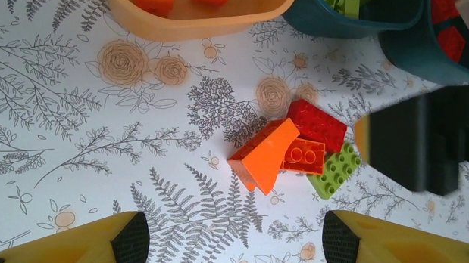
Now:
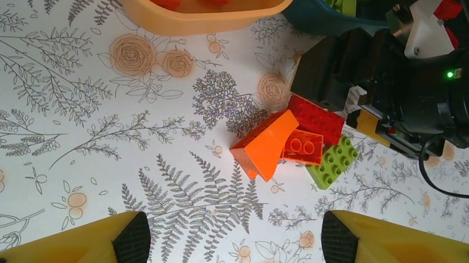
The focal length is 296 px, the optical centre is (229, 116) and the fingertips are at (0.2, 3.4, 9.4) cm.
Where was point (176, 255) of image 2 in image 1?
out of view
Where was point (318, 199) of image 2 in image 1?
[320, 209]
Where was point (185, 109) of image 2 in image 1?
[179, 119]
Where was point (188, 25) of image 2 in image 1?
[180, 31]
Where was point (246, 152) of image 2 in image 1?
[244, 163]
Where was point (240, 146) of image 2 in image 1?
[238, 158]
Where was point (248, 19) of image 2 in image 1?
[245, 24]
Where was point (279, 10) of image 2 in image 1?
[278, 14]
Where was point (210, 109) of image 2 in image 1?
[206, 118]
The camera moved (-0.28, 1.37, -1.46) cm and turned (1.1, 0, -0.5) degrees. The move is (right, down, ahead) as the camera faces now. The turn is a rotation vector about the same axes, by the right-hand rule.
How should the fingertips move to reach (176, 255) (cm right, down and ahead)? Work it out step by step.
Match in image 1: out of view, so can't triangulate
Depth ≈ 25.4 cm
Right of the camera ≈ -4.6 cm
Down from the camera ≈ 12.1 cm
From the fingertips = (right, down, depth) - fingertips = (-4.6, 12.1, 25.4) - (0.2, 3.4, 9.4) = (-4.8, 8.7, 16.0) cm
Is that point where the fingertips would close? no
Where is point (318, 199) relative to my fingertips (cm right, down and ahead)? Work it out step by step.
Match in image 1: (320, 209)
Lens distortion: small
Without the rotation = (320, 209) rotated by (-1.1, 0, 0.5) degrees = (320, 216)
Parallax in y = 216 - 199 = 17 px
Pixels from centre = 216 - 116 = 100 px
Depth = (focal length * move down - pixels from centre * move ahead) / parallax = (296 * 1.37 - 100 * (-1.46)) / 17 = (405.52 - (-146)) / 17 = 551.52 / 17 = 32.4 cm
Right of the camera = (x - centre x) * depth / focal length = (318 - 229) * 32.4 / 296 = 9.7 cm
Down from the camera = (y - centre y) * depth / focal length = (199 - 116) * 32.4 / 296 = 9.1 cm
From the fingertips = (right, down, depth) - fingertips = (9.7, 9.1, 32.4) - (0.2, 3.4, 9.4) = (9.5, 5.7, 23.0) cm
Is that point where the fingertips would close? no
